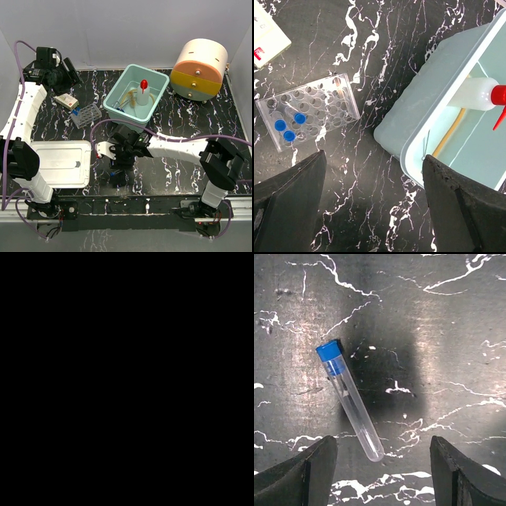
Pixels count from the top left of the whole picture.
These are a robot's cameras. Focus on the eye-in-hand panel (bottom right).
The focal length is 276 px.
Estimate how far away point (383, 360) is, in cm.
17.5
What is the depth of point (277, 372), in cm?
17.3
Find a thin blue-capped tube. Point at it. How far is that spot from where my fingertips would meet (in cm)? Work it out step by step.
Where the fingertips would meet: pixel (381, 442), depth ≈ 14.9 cm
Thin blue-capped tube: pixel (349, 408), depth ≈ 18.0 cm
Forward = object depth − fingertip depth = 18.0 − 14.9 = 3.1 cm
Right of the fingertips ≈ -2.3 cm
Down from the fingertips ≈ -1.8 cm
Straight-line distance = √(forward² + right² + down²) = √(3.1² + (-2.3)² + (-1.8)²) = 4.3 cm
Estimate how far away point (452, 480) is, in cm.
9.2
